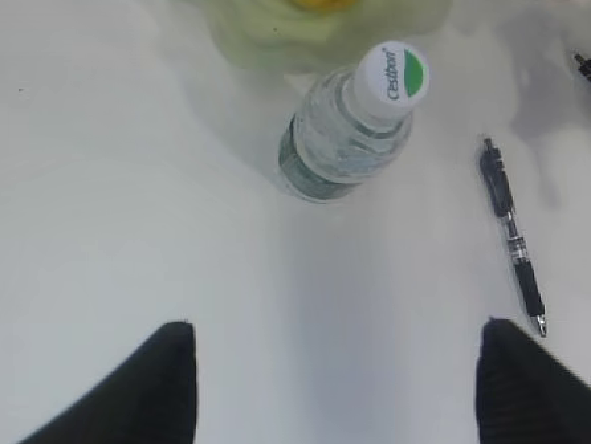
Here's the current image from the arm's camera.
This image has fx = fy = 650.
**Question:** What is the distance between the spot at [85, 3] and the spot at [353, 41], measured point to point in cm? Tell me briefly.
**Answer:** Looks like 18.4 centimetres.

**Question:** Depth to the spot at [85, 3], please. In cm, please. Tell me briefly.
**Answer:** About 44.0 centimetres.

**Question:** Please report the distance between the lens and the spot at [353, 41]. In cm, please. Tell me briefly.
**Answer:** Maybe 46.4 centimetres.

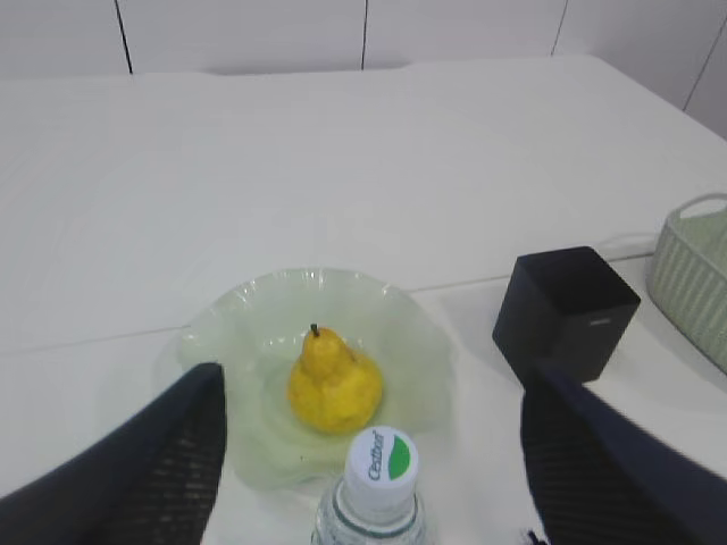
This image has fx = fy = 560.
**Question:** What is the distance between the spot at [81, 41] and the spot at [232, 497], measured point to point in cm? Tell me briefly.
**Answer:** Looks like 78.9 centimetres.

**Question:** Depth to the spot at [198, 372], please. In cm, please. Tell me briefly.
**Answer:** About 11.0 centimetres.

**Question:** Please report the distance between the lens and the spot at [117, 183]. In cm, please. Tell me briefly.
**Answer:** Maybe 70.2 centimetres.

